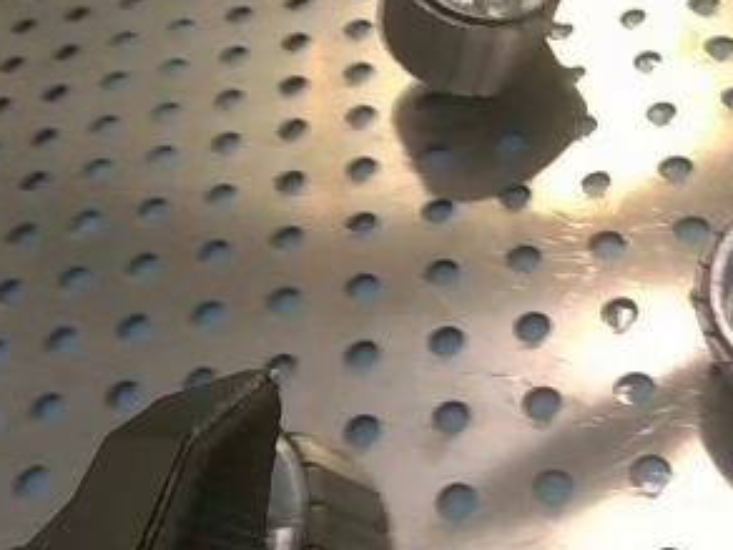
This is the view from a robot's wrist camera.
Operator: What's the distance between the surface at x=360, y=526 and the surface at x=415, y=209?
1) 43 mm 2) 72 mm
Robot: 2) 72 mm
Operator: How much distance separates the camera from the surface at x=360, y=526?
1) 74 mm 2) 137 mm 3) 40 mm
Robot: 2) 137 mm
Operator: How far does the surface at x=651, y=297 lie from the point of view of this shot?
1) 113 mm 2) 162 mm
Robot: 2) 162 mm
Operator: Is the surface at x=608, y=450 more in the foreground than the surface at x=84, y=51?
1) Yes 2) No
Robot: 1) Yes
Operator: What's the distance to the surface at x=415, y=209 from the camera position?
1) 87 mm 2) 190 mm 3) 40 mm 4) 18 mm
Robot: 2) 190 mm
